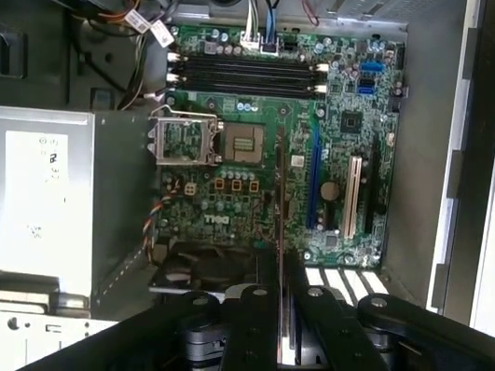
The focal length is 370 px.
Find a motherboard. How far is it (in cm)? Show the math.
Location: (328, 91)
Edge pixels: (157, 123), (393, 157)
Apparent span = sqrt((393 - 157)^2 + (157 - 123)^2) = 238 px
Actual span ≈ 24.6 cm
Distance from the camera = focal length * actual span / apparent span = 370 * 24.6 / 238 = 38.2 cm
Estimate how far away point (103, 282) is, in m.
0.28
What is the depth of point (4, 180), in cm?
25.2
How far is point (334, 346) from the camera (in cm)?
8.3
